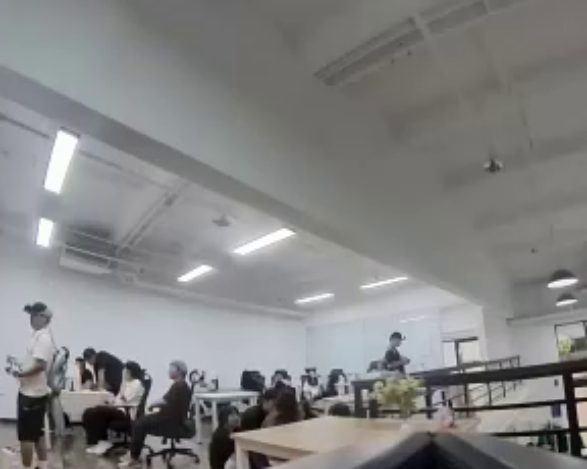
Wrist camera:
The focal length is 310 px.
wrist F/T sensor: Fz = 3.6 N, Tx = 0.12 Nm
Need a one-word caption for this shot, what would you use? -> Office
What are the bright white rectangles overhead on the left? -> They're ceiling light fixtures that are switched on.
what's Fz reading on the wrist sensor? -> 3.6 N
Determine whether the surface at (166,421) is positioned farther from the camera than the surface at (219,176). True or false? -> True
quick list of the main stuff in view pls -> People, chairs, tables, ceiling lights, flowers, black railing
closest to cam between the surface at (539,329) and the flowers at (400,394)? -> The flowers at (400,394)
